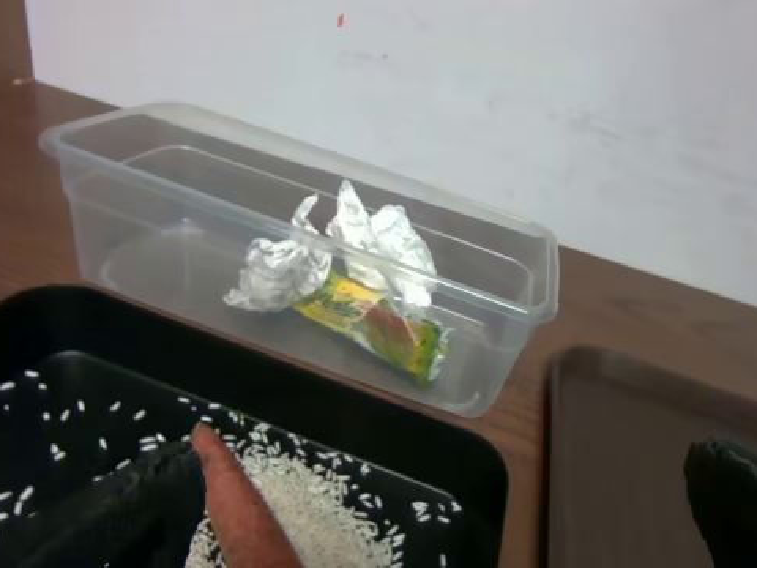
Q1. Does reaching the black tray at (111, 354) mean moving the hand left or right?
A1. left

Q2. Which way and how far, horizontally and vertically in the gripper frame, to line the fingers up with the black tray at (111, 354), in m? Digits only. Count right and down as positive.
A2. (-0.190, 0.092)

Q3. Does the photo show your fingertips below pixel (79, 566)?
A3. no

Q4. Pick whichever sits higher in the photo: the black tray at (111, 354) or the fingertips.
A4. the black tray at (111, 354)

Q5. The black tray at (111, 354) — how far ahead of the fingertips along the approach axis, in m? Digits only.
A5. 0.174

